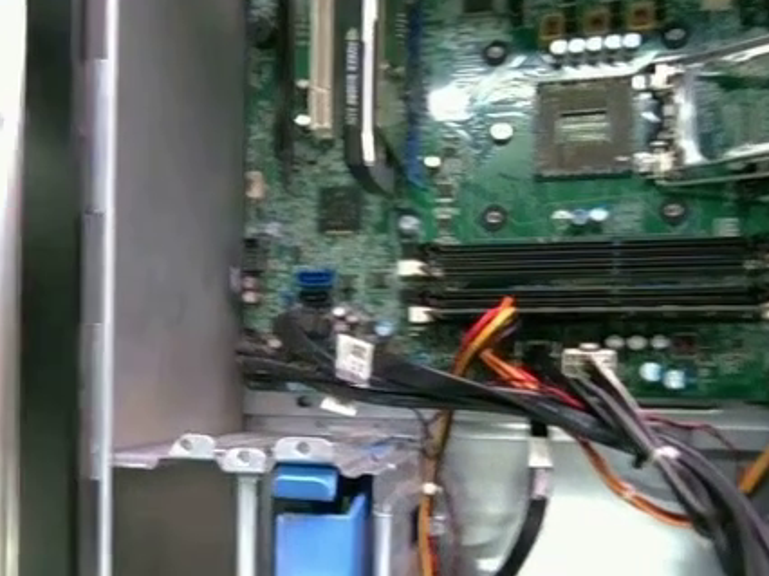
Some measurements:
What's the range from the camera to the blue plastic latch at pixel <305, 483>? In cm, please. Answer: The range from the camera to the blue plastic latch at pixel <305, 483> is 19.5cm.
